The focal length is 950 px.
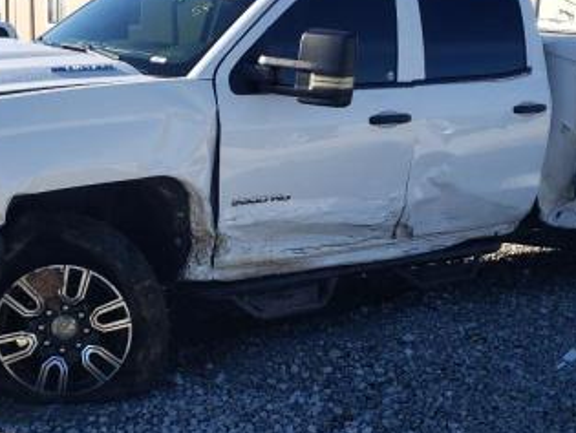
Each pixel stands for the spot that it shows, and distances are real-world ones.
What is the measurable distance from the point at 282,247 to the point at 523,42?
7.61ft

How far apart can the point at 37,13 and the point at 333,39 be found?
36.4m

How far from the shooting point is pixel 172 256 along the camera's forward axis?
478 cm

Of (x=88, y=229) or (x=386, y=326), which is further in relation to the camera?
(x=386, y=326)

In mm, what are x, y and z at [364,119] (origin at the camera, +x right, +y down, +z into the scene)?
(412, -521, 5174)

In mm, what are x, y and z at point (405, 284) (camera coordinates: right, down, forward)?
(791, 461, 6453)

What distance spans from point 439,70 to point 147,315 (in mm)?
2373

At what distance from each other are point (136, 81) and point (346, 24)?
4.62ft

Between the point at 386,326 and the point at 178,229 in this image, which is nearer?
the point at 178,229

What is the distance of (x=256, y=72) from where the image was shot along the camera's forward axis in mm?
4697

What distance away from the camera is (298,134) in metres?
4.88

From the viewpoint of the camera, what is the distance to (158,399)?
4511 millimetres

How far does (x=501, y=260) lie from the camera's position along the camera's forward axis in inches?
310

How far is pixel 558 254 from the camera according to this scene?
8164 mm

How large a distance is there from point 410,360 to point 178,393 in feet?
4.44

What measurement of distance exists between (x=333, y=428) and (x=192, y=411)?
664 mm

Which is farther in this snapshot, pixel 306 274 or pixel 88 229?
pixel 306 274

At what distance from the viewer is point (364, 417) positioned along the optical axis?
4.48 m

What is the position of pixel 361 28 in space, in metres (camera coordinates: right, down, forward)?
(0.40, -1.04, 5.33)

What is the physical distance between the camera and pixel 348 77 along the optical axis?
446 cm

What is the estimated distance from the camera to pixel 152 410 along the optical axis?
4.39 m
